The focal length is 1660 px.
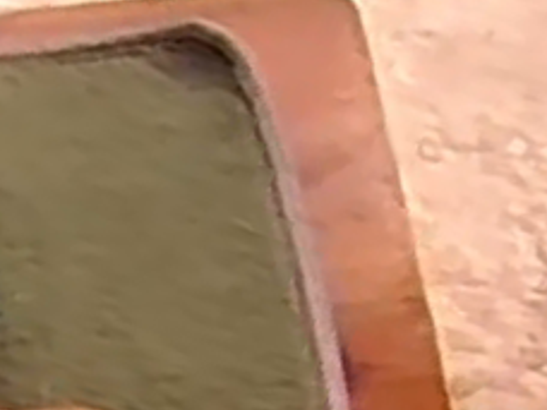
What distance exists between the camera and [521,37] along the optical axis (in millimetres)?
1606

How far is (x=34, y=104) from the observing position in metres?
0.60

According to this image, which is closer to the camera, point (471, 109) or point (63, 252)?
point (63, 252)

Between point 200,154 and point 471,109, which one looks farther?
point 471,109

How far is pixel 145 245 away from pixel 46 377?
0.06 meters

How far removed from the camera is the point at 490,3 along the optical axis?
1640mm

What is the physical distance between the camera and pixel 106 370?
1.738ft

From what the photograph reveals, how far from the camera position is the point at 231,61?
1.999ft

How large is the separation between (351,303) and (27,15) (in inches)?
7.55

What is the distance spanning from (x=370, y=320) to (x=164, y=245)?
7.4 centimetres

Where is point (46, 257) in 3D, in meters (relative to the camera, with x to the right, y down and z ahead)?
(-0.076, 0.018, 0.559)

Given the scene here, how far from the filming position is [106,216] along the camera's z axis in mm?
569

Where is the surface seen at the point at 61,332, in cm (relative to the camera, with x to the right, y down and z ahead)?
(-6.8, 4.1, 53.9)

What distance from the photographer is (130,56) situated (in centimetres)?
61.8

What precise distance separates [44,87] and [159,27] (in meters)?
0.05

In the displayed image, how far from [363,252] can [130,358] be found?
0.09 m

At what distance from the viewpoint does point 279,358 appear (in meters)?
0.53

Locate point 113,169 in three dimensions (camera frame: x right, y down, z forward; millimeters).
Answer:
(-55, -13, 581)

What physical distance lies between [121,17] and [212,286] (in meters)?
0.14

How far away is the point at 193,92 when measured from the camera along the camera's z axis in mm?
604
